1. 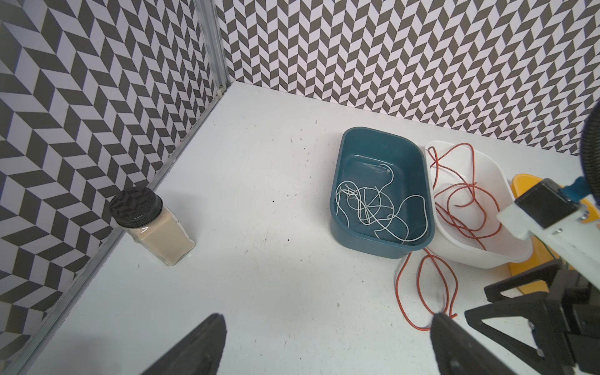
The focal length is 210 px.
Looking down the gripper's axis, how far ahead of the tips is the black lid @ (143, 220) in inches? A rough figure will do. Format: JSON {"result_in": 6}
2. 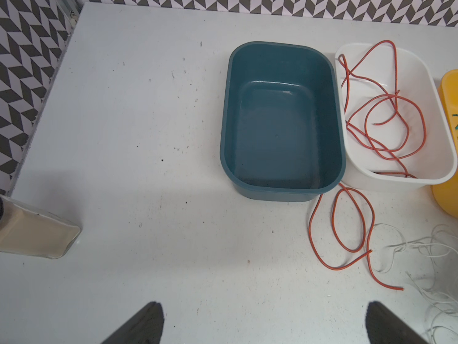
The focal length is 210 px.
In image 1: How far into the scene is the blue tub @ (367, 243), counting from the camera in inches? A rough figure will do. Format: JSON {"result_in": 13}
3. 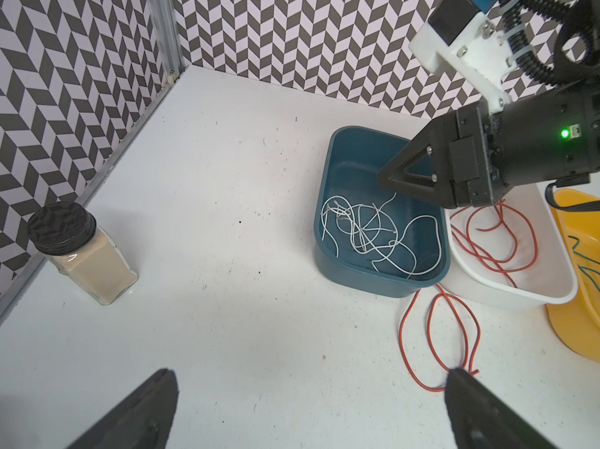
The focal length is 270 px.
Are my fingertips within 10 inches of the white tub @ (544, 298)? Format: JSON {"result": false}
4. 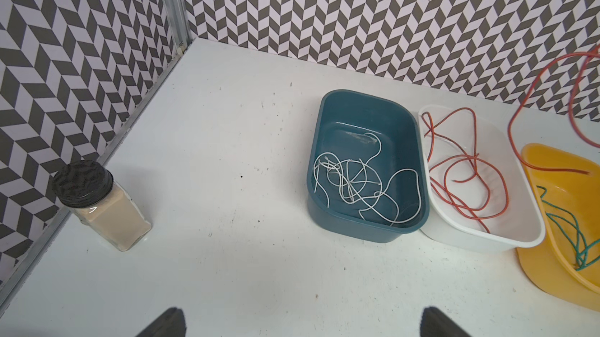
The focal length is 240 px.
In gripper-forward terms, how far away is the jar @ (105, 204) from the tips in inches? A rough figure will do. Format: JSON {"result_in": 6}
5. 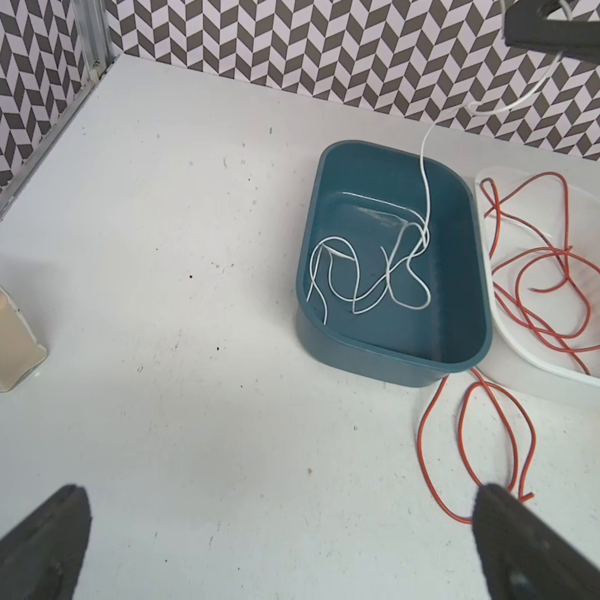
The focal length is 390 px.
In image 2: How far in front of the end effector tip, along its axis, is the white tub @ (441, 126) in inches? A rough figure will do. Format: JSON {"result_in": 11}
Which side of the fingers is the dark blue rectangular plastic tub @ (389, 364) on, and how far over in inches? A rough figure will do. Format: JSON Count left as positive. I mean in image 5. {"left_in": -4}
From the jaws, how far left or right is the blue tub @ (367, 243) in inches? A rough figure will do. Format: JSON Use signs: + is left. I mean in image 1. {"left_in": -3}
